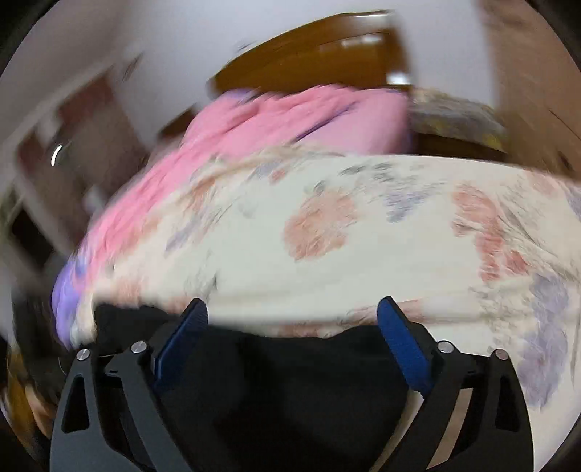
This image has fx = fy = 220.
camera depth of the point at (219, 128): 43.7 in
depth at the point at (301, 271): 7.8 in
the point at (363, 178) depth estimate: 9.9 in
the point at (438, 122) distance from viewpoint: 34.3 in
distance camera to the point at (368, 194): 9.0 in
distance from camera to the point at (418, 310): 5.2 in
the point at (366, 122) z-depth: 28.8 in
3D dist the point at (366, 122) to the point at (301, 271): 30.5 in
